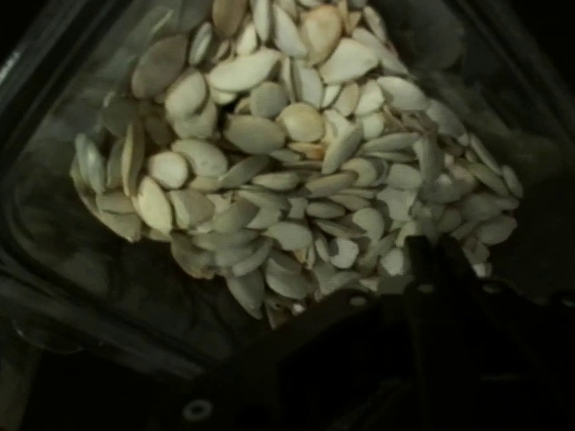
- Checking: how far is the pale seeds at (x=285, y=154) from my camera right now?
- Roughly 158 millimeters from the viewpoint.
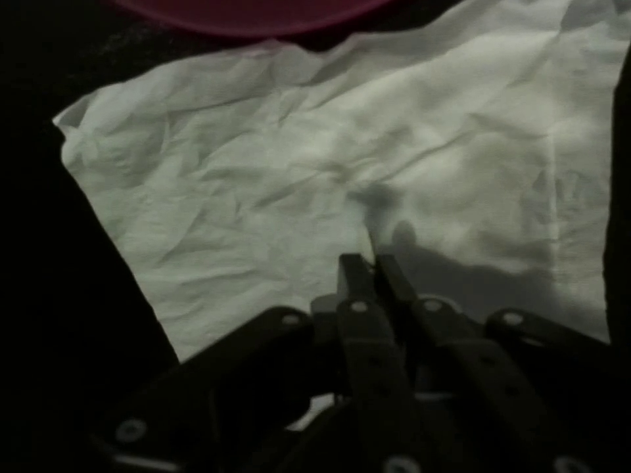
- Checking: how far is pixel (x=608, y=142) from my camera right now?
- Roughly 186 millimeters from the viewpoint.
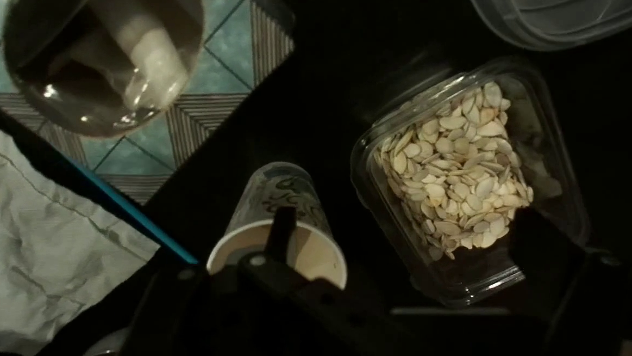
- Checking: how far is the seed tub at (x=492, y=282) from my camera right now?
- Roughly 344 millimeters from the viewpoint.
